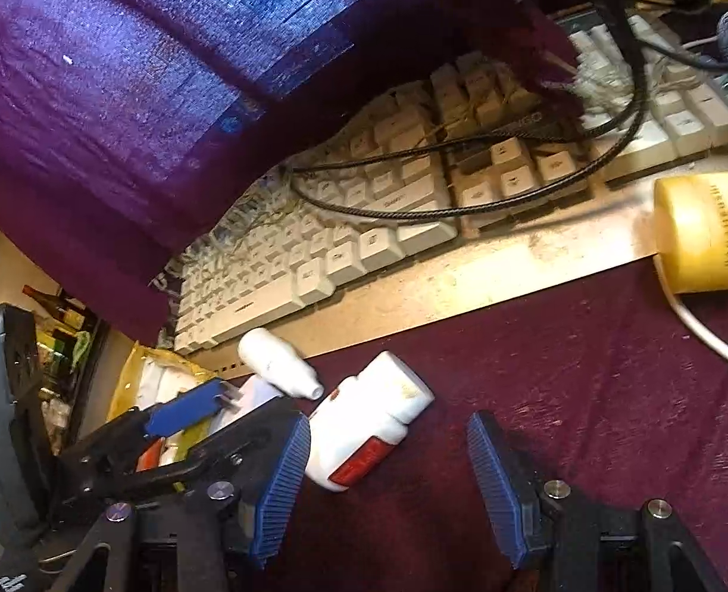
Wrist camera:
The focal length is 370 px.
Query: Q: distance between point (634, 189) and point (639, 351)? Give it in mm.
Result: 69 mm.
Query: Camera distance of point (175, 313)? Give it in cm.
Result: 35.0 cm.
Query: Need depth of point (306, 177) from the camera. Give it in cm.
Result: 24.1 cm.
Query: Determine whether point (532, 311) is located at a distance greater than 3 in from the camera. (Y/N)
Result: Y.
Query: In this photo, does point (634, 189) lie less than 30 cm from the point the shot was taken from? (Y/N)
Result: Y.
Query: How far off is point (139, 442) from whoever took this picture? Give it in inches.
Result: 6.7 in.
